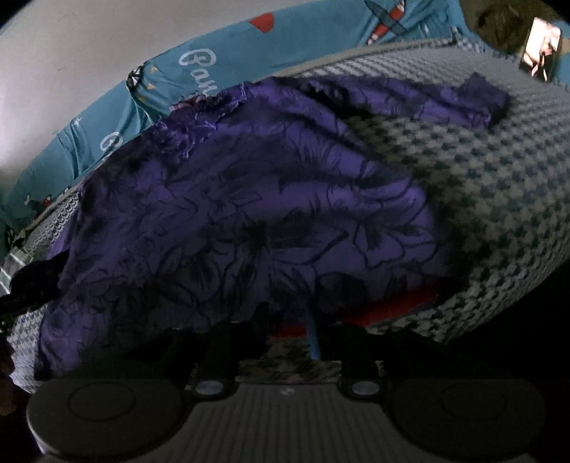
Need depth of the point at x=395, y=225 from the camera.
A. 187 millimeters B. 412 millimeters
A. 187 millimeters
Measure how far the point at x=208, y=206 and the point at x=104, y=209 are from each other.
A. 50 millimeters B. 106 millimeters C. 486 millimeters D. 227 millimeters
D. 227 millimeters
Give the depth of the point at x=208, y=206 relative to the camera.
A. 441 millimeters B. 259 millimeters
B. 259 millimeters
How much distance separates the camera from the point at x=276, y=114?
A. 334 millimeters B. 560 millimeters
A. 334 millimeters
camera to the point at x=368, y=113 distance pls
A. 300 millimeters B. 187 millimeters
A. 300 millimeters
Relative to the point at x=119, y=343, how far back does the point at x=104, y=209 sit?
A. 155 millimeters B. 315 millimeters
A. 155 millimeters
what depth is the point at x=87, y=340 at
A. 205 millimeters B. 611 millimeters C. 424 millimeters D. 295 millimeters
A. 205 millimeters
